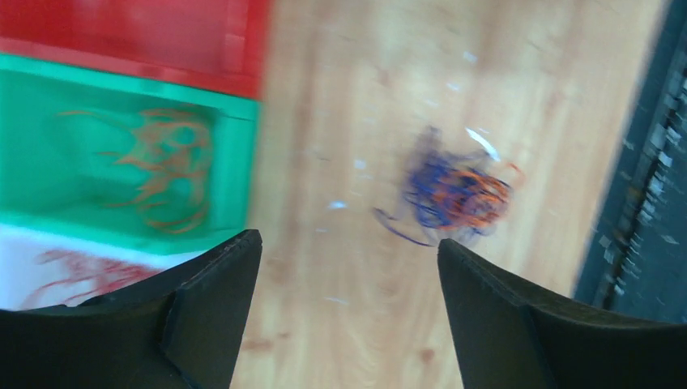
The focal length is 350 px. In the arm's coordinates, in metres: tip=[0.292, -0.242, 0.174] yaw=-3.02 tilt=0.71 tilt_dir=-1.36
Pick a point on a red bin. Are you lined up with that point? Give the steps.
Red bin: pixel (185, 42)
Where the gripper would land if it went straight down: (365, 187)
Offset right in the image ≈ -0.156 m
Offset up in the image ≈ 0.121 m
Image right, in the arm's axes = (cos(yaw), sin(yaw)) = (cos(-3.02), sin(-3.02)) = (-0.993, -0.121)
Image up, in the arm's axes = (-sin(yaw), cos(yaw)) = (0.121, -0.993)
Move = offset right × image right + offset up × image up = -0.156 × (-0.993, -0.121) + 0.121 × (0.121, -0.993) = (0.170, -0.101) m
Goal = tip + move = (0.292, -0.242) + (0.170, -0.101) = (0.462, -0.343) m
Distance to move = √(0.170² + (-0.101)²) = 0.198 m
Lined up (within 0.02 m)? 0.198 ≥ 0.02, so no
